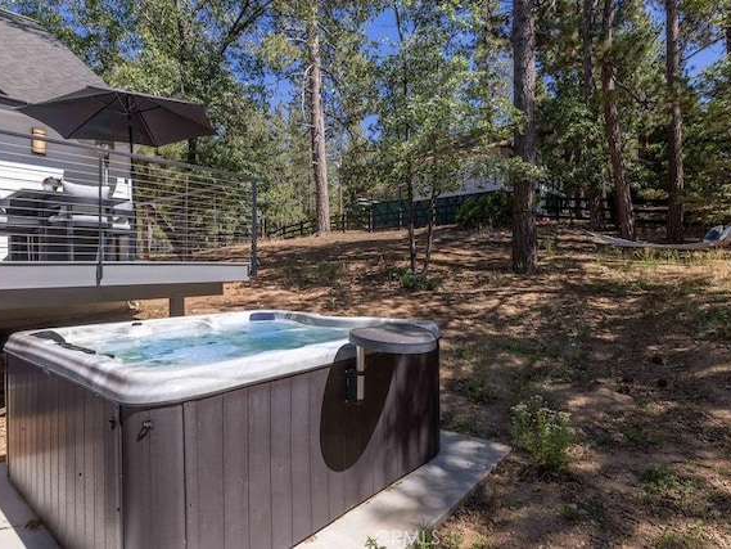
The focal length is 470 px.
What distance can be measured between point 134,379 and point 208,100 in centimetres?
1040

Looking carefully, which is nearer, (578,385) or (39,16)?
(578,385)

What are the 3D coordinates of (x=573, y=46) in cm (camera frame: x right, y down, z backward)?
(433, -473, -965)

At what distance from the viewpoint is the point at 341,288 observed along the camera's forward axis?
8325 millimetres

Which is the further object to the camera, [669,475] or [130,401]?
[669,475]

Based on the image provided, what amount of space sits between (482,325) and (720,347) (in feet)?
8.60

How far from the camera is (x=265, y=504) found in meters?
2.24

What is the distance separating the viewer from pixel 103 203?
489 centimetres

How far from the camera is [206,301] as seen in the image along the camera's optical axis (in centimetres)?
827

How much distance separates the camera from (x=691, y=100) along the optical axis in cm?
641

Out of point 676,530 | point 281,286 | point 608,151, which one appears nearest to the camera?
point 676,530

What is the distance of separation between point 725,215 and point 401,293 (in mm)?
6532

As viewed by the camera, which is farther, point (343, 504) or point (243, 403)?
point (343, 504)

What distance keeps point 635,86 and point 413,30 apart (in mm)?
5577

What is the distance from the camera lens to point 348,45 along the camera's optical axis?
479 inches

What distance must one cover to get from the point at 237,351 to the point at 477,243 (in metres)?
8.71

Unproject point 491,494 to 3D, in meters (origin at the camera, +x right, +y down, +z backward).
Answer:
(0.81, 1.41, -2.99)

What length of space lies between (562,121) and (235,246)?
10.2 metres

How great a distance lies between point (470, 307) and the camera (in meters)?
6.99

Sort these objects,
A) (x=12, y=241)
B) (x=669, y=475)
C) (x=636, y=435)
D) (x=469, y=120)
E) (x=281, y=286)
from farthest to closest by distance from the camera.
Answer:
1. (x=281, y=286)
2. (x=469, y=120)
3. (x=12, y=241)
4. (x=636, y=435)
5. (x=669, y=475)

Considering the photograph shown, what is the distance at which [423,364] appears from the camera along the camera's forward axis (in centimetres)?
328

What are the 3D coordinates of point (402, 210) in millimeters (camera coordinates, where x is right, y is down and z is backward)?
(1588, -2724, -19859)

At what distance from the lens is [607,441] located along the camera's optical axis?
3576 mm
